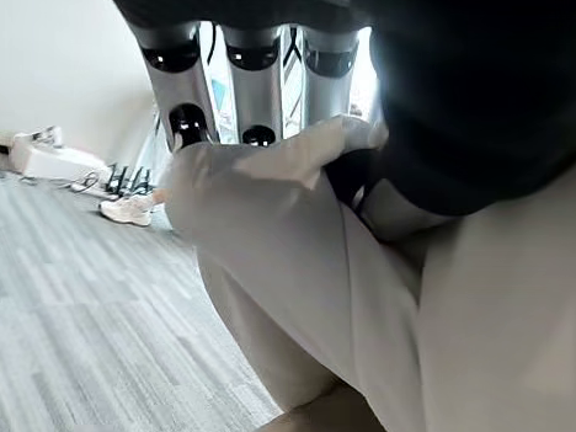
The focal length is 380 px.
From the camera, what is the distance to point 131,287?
1.489 metres

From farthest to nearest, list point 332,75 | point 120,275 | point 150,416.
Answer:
point 120,275 > point 150,416 > point 332,75

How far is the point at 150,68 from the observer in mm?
123

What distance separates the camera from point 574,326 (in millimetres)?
70

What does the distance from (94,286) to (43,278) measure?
0.491ft

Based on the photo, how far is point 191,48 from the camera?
11.8 centimetres

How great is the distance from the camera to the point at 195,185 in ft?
0.351

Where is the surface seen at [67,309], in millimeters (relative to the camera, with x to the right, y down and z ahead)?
(-637, 273, 1170)

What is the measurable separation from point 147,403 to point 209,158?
1.009 m

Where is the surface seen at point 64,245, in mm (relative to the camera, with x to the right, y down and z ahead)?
(-865, 117, 1581)

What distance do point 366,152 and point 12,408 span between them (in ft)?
3.172

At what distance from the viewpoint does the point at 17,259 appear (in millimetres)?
1325

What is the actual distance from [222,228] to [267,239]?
0.013 m

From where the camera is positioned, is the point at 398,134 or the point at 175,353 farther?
the point at 175,353

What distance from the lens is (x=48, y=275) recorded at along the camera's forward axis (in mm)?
1313

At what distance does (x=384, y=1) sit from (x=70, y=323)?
1272 millimetres

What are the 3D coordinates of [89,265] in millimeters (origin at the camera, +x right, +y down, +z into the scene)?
(-740, 187, 1511)

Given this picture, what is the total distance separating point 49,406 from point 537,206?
1003 mm

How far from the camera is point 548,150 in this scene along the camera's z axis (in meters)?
0.066

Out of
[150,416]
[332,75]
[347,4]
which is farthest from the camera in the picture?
[150,416]

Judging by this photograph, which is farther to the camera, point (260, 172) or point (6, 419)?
point (6, 419)

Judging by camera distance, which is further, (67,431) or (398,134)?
(67,431)

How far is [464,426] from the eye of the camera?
0.081 meters
